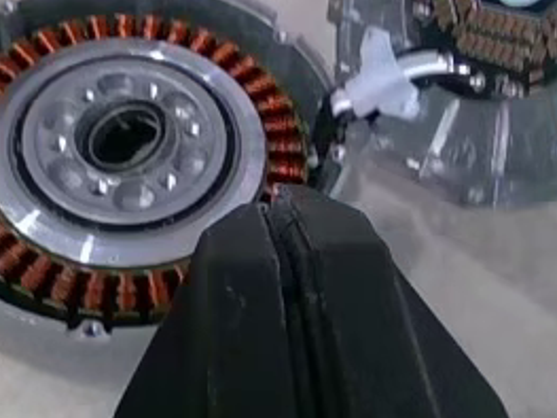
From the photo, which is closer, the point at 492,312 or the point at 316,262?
the point at 316,262

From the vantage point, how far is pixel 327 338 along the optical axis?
69 mm

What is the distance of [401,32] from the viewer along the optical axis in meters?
0.154

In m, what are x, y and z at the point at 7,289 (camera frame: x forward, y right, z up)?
(0.140, -0.046, -0.014)

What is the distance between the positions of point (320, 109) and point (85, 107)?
0.046 meters

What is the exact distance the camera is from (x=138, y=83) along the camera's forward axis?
0.161m

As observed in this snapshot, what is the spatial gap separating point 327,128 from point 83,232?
50 millimetres

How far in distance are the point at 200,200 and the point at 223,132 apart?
15mm

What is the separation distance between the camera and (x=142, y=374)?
72 millimetres

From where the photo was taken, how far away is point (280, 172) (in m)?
0.159

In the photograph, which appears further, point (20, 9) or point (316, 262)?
point (20, 9)

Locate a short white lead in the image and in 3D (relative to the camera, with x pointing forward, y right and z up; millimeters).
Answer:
[428,64], at (147, 26, 25)

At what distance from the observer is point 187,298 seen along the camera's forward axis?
76mm

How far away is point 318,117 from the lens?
166 millimetres

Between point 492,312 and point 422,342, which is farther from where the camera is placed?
point 492,312

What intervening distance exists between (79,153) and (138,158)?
1.1 cm

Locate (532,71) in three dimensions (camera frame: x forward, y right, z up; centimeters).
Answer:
(13.3, 3.9, 2.1)

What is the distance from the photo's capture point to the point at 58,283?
0.140 m
